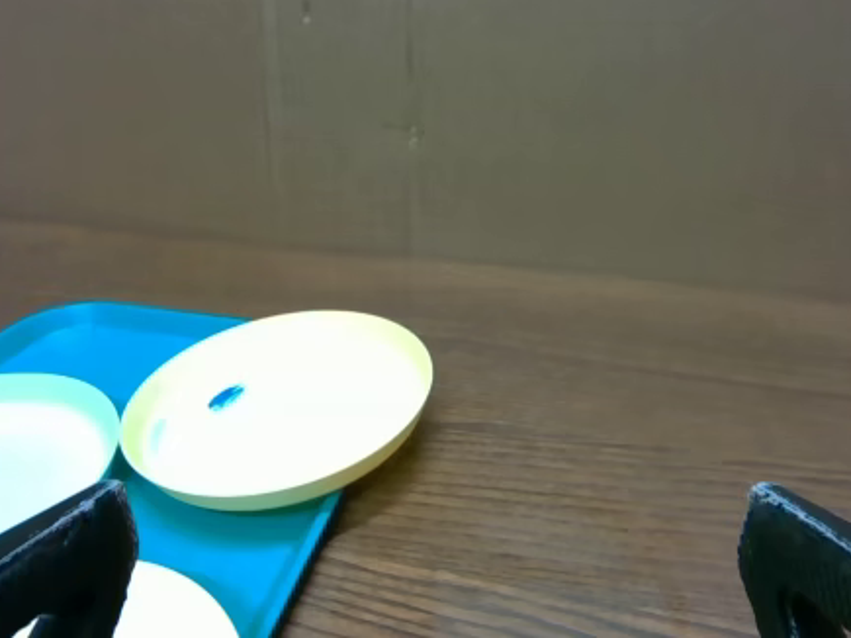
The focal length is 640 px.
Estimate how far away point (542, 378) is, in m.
0.456
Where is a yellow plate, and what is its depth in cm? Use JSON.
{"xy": [280, 406], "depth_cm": 40.6}
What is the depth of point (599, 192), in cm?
58.8
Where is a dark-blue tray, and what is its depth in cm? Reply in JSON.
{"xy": [102, 343], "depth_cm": 48.4}
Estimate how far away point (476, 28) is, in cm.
55.5
